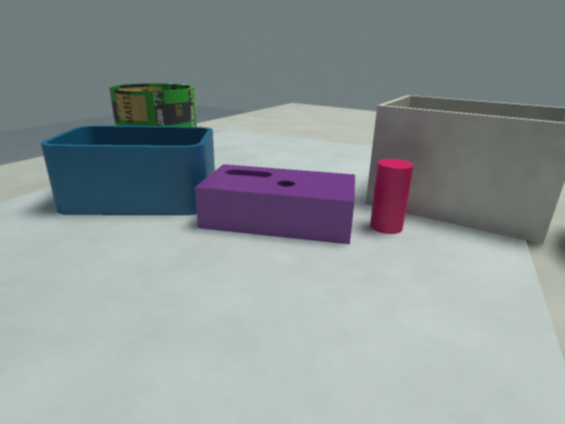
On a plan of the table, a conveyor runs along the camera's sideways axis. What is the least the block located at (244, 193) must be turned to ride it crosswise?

about 80 deg

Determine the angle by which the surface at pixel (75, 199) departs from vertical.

about 0 deg

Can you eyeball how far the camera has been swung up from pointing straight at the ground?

about 66 deg

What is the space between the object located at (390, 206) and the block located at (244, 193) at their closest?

about 0.6 in

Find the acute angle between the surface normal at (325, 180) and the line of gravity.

about 0 deg

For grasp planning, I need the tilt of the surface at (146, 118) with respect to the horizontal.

about 90 deg

